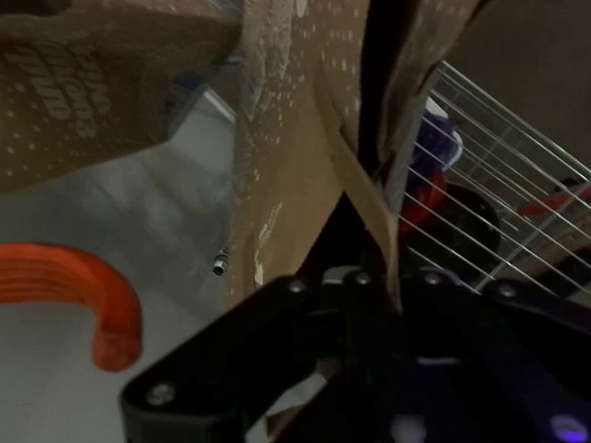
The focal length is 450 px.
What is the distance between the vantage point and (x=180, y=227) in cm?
87.4

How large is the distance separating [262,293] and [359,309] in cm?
2.7

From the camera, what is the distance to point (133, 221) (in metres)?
0.804

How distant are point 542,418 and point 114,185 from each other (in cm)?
85.2

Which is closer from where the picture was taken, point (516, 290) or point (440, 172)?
point (516, 290)

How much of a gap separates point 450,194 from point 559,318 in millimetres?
737

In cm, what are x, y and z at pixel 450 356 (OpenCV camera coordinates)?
(3.6, 3.2, 10.5)

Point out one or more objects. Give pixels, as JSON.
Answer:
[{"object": "bag", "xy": [285, 184]}]

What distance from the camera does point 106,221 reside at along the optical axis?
75.6 centimetres

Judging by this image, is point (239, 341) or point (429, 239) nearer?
point (239, 341)

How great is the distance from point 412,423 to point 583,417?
0.091ft

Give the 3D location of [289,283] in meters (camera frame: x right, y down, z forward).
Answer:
(-0.002, 0.017, 0.122)

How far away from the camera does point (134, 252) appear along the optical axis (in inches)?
29.59

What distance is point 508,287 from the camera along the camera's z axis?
0.403ft

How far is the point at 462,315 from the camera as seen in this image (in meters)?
0.104

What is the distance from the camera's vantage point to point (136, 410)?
0.263 feet

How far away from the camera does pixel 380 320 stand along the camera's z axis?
0.332 ft
